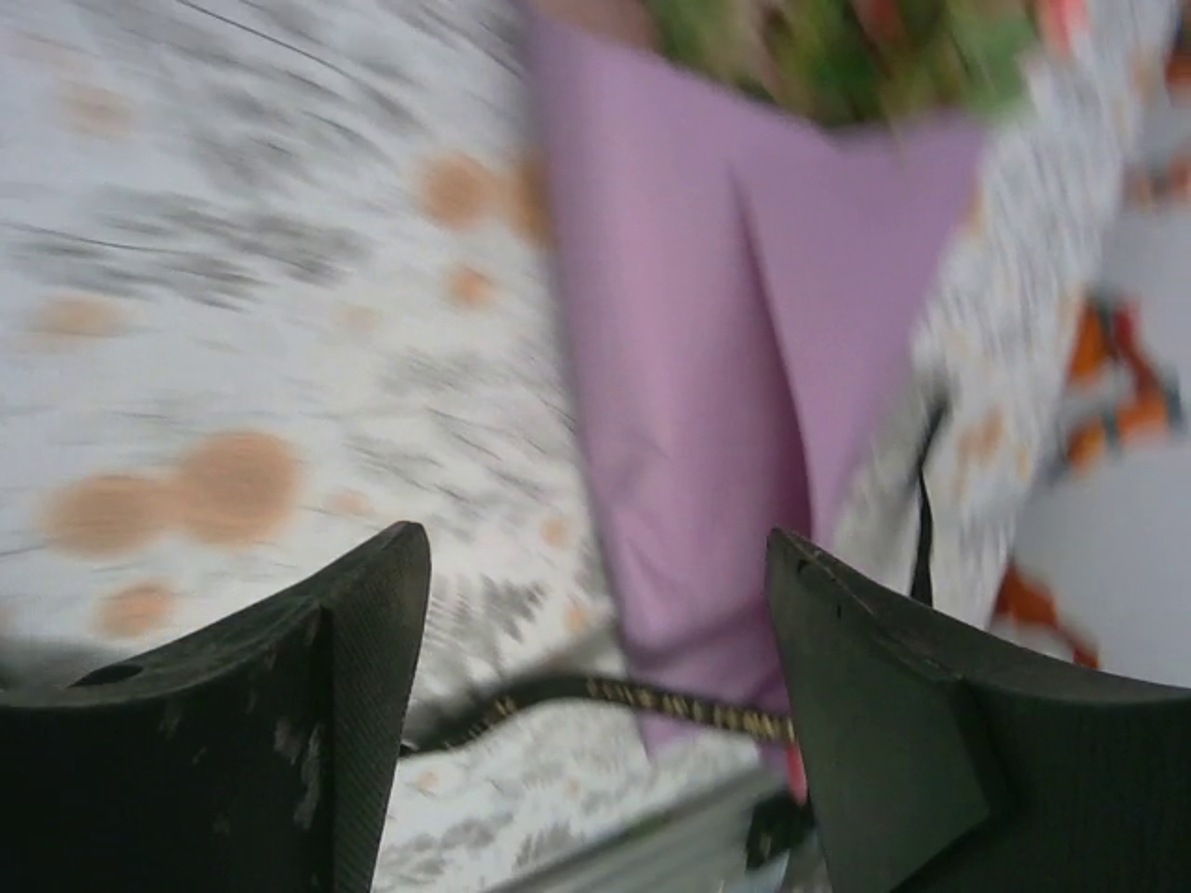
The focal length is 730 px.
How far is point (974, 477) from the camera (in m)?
0.65
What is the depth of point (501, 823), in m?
0.41
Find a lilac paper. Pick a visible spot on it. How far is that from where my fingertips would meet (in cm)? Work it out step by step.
Where the fingertips would meet: pixel (594, 539), depth ~ 14.9 cm
Lilac paper: pixel (750, 255), depth ~ 32.1 cm
Forward = object depth - fingertip depth = 32.1 - 14.9 = 17.2 cm
Right of the fingertips ~ 7.0 cm
Down from the fingertips ~ -10.3 cm
Distance = sqrt(forward**2 + right**2 + down**2) = sqrt(17.2**2 + 7.0**2 + (-10.3)**2) = 21.2 cm
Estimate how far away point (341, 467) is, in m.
0.30
